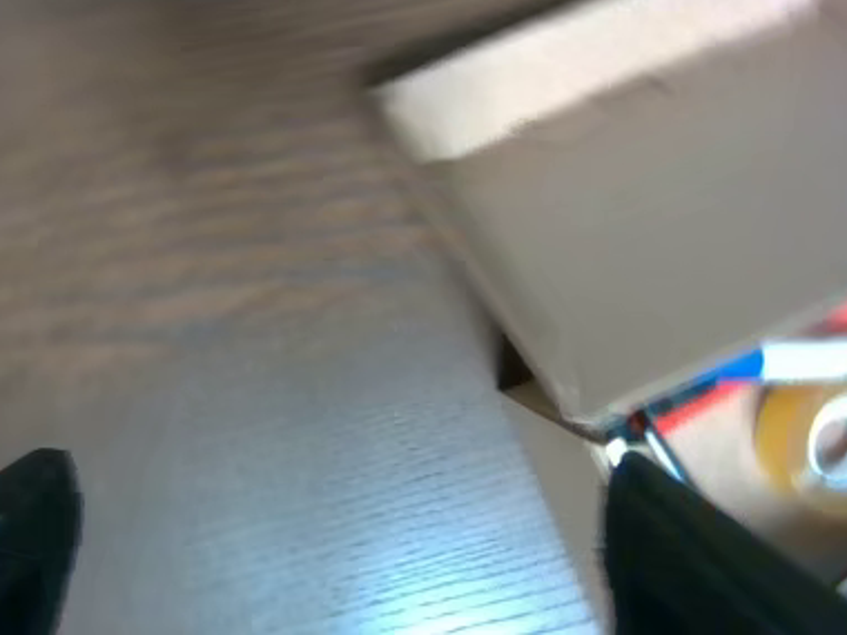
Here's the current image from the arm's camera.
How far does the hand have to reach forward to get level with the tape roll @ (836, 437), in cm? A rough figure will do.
15cm.

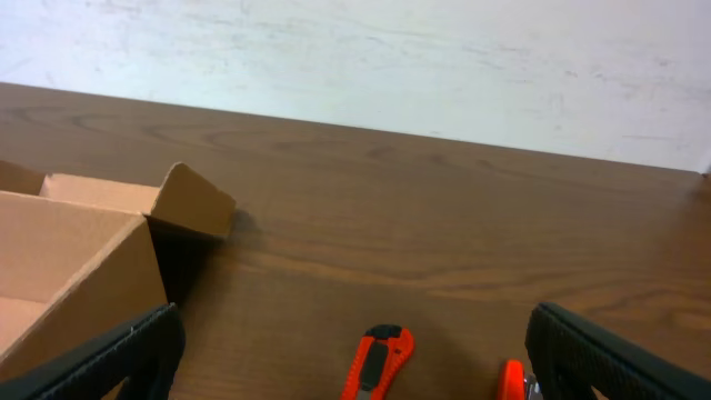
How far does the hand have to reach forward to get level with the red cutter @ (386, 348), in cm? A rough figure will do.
12cm.

